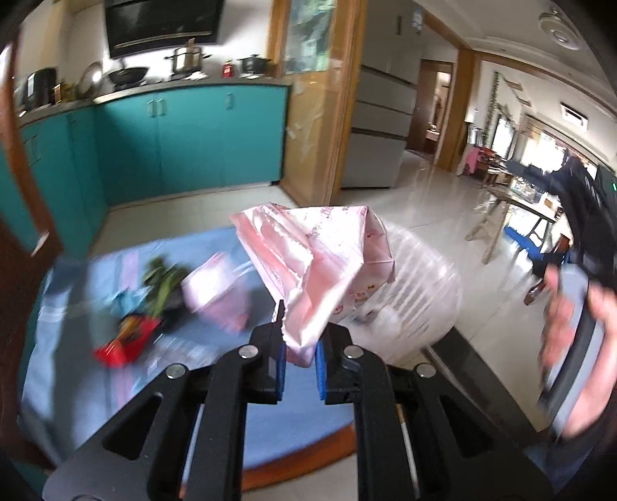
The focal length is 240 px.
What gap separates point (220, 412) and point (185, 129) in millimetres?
1513

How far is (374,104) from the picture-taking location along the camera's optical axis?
1397 mm

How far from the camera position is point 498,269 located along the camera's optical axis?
118.5 cm

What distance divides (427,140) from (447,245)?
3.782 m

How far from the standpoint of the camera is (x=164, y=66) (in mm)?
1068

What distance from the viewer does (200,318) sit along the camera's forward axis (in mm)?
276

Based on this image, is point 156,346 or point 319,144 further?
point 319,144

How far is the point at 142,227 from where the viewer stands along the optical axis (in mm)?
1123

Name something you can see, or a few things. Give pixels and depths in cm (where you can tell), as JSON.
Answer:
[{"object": "wood-framed glass partition", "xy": [309, 100]}, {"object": "crumpled pink plastic wrapper", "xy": [320, 258]}, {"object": "blue-clothed table", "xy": [293, 416], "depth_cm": 19.1}, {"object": "grey fridge", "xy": [382, 116], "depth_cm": 147.7}, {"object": "white lined basket", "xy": [420, 285], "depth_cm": 39.2}, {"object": "red packet", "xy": [123, 345], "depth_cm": 19.6}]

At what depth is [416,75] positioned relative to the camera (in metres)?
1.345

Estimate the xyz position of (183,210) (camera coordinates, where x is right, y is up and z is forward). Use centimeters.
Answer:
(-69.6, 22.8, 130.5)

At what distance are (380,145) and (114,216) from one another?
1952mm

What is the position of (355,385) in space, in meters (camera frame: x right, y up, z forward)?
(0.018, -0.043, 0.064)

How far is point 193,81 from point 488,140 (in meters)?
4.522

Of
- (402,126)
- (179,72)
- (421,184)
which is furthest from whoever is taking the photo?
(421,184)

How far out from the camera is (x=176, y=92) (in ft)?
3.323

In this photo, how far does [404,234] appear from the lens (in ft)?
1.349

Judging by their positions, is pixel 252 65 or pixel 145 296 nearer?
pixel 145 296
